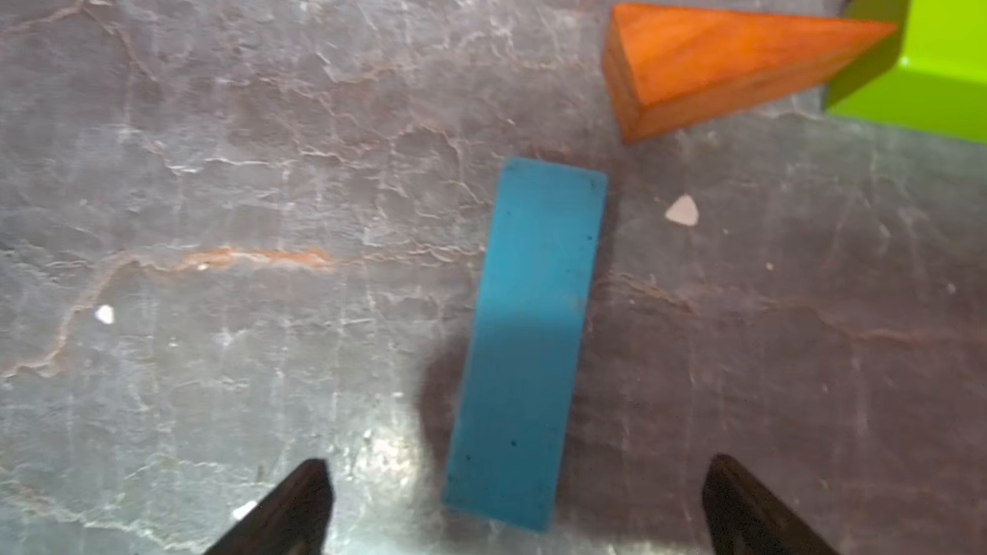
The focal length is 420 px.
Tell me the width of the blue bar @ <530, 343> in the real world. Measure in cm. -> Maybe 2.9 cm.
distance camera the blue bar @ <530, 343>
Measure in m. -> Around 0.112 m.
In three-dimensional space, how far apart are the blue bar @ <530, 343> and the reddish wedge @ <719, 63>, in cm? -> Roughly 7.8 cm in a straight line.
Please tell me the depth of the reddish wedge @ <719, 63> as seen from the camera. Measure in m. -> That's 0.098 m.
